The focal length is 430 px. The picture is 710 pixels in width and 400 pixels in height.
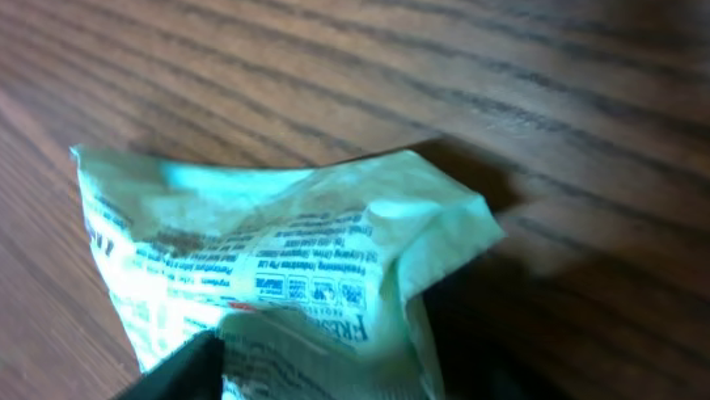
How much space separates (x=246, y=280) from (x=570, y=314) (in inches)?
2.59

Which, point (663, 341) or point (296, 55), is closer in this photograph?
point (663, 341)

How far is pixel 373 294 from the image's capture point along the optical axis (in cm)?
7.6

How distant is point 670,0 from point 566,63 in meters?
0.016

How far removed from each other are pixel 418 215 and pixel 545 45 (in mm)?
37

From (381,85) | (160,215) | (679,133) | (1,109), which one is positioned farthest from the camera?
(1,109)

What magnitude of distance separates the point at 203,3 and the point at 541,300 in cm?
10.7

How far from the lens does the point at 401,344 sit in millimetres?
80

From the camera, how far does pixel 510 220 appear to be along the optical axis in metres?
0.084

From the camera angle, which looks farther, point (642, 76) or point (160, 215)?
point (160, 215)

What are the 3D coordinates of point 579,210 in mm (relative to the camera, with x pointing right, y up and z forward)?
(41, -2, 78)

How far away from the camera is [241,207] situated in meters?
0.112

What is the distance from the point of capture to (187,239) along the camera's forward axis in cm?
10.8

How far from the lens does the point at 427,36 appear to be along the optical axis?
0.083 metres

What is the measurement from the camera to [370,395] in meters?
0.081

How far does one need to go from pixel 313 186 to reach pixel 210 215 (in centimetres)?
3.2

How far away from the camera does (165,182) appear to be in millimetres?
124

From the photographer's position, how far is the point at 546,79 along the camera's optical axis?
0.246ft

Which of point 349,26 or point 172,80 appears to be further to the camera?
point 172,80

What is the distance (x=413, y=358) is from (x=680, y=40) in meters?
0.069

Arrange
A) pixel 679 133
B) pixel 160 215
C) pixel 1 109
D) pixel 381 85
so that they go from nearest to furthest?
pixel 679 133
pixel 381 85
pixel 160 215
pixel 1 109

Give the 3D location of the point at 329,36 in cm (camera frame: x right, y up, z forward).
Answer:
(-0.6, 3.6, 9.3)

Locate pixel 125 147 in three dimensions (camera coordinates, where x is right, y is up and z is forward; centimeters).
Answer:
(-7.5, 1.7, 13.9)
